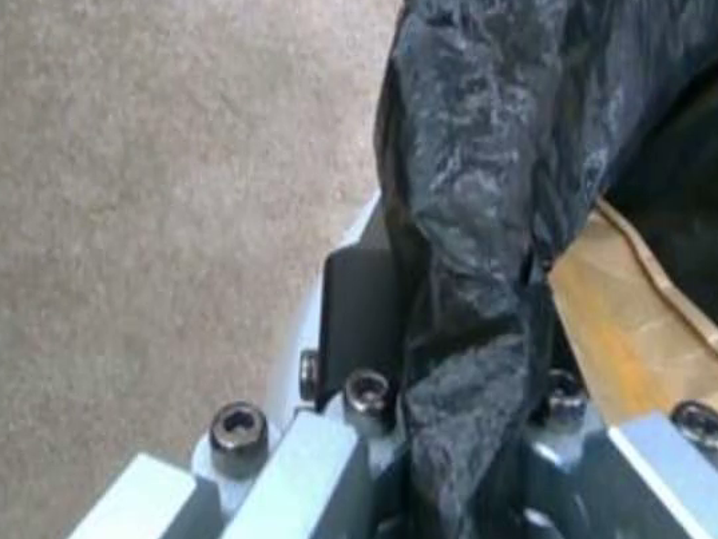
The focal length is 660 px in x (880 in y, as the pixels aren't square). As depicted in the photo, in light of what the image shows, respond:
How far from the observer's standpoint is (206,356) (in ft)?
1.59

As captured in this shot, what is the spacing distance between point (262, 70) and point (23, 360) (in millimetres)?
283

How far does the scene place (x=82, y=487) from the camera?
422 millimetres

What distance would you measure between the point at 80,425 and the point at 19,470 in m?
0.04

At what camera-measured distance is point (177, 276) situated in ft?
1.63

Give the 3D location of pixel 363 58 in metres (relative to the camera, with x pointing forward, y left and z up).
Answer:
(0.654, -0.004, 0.160)

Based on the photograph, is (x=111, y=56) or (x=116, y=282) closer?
(x=116, y=282)

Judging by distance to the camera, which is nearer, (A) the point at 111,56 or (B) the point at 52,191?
(B) the point at 52,191

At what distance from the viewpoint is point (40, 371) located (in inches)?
17.26

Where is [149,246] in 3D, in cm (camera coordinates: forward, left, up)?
(49.8, 16.0, 1.3)

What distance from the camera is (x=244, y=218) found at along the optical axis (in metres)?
0.54

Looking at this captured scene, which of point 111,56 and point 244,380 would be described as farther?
point 111,56

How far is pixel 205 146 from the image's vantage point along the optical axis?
21.61 inches

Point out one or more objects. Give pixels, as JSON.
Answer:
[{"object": "black bag", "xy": [469, 344]}]

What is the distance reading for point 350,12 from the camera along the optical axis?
26.52 inches

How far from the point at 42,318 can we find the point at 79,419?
6.0cm

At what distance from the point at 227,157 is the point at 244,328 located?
4.71 inches

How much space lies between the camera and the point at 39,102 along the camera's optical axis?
0.51 m
